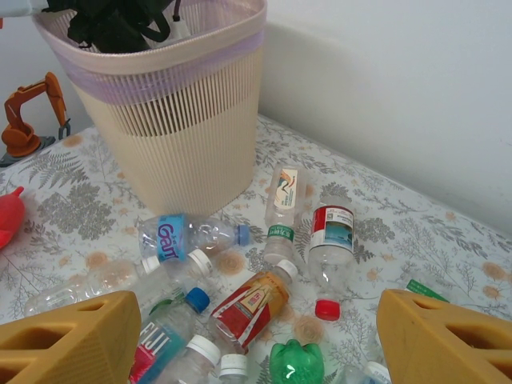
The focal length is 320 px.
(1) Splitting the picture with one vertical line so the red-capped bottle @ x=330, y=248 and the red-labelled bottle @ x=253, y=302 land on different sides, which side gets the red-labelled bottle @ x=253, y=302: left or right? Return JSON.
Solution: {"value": "left"}
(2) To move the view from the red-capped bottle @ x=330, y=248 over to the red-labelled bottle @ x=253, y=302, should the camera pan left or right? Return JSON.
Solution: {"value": "left"}
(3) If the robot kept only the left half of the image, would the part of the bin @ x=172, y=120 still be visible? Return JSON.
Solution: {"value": "yes"}
